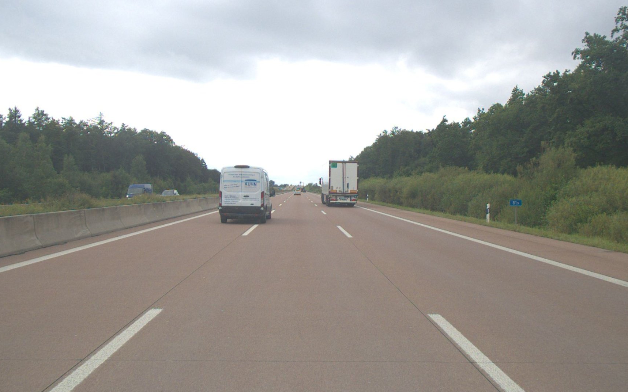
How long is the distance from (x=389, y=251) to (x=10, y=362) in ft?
34.3

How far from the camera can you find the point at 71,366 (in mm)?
5062

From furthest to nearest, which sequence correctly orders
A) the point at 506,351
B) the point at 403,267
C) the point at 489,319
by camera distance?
the point at 403,267
the point at 489,319
the point at 506,351

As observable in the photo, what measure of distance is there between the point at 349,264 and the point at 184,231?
10.2m

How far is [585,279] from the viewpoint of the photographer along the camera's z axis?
10412 mm

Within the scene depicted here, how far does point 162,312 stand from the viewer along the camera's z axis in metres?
7.30

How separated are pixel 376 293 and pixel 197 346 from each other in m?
3.61

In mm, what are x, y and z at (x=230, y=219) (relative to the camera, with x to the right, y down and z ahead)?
(-3279, 896, 23268)

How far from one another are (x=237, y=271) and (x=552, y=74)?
57744mm

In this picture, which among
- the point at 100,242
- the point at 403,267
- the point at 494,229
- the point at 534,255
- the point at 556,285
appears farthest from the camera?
the point at 494,229

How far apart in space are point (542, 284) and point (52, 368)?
7677 mm

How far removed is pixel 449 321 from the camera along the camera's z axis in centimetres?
697

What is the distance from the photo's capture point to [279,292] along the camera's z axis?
8.79 metres

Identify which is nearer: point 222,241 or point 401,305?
point 401,305

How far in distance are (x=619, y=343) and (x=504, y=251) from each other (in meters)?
8.95

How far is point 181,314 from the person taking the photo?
7.16 m

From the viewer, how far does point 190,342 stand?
5.88 m

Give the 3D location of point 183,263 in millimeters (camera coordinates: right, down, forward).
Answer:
(-2672, 1306, 12050)

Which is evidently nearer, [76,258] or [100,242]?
[76,258]

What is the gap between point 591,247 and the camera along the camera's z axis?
16238 millimetres

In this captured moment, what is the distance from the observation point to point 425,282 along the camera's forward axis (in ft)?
32.8

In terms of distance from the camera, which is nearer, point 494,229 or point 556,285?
point 556,285

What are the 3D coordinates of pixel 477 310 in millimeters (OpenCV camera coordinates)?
(2102, 1406, 7631)
